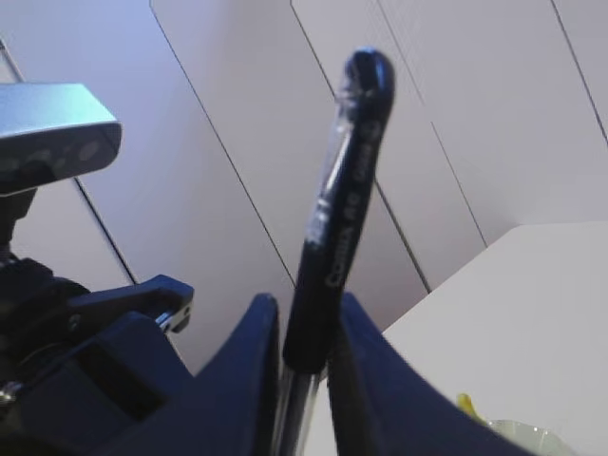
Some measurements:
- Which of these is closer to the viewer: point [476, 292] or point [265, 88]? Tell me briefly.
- Point [476, 292] is the nearer one.
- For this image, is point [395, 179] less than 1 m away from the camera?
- No.
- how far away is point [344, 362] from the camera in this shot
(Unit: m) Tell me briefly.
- It's roughly 0.1 m from the lens.
